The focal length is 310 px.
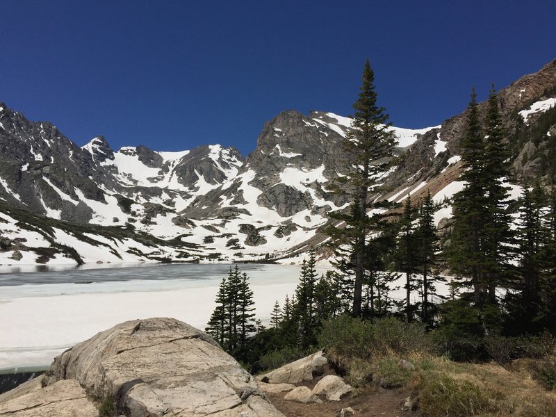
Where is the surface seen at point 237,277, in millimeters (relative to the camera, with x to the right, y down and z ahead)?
(-4743, 8068, 36281)

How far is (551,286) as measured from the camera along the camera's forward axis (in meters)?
20.2

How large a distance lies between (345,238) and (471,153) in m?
10.7

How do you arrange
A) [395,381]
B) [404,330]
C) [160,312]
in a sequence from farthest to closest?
1. [160,312]
2. [404,330]
3. [395,381]

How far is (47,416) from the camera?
20.2 feet

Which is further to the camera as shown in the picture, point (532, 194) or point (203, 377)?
point (532, 194)

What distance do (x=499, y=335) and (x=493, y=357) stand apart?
13.7 feet

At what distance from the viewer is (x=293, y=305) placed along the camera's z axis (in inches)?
1358

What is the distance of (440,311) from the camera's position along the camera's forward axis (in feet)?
93.7

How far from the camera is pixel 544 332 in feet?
53.1

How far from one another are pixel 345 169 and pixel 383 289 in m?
19.1

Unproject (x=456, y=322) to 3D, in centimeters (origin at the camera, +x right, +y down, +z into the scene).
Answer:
(1032, 662, 1800)

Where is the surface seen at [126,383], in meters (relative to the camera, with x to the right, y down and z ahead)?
(-3.17, 3.66, 6.51)

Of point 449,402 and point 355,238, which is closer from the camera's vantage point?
point 449,402

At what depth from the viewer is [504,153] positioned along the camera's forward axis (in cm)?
2058

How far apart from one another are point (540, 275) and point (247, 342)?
24.8m

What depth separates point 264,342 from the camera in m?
30.6

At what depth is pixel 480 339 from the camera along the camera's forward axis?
14.9 meters

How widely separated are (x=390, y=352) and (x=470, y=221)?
45.8ft

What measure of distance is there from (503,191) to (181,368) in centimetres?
2233

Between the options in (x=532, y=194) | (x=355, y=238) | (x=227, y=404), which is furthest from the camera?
(x=532, y=194)

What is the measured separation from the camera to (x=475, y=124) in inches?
870

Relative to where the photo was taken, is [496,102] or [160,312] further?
[160,312]
